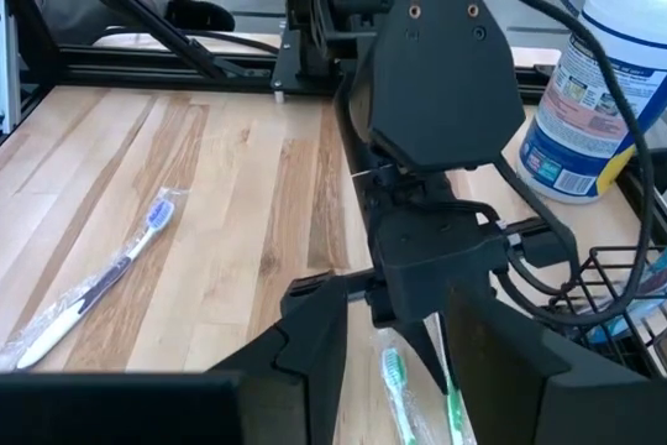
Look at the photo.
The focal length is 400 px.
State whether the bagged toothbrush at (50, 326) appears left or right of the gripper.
Left, no doubt.
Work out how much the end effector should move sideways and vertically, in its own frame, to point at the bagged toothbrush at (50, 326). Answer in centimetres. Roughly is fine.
It's 26 cm left and 13 cm down.
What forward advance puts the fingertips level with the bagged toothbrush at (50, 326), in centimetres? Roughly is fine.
Approximately 17 cm.
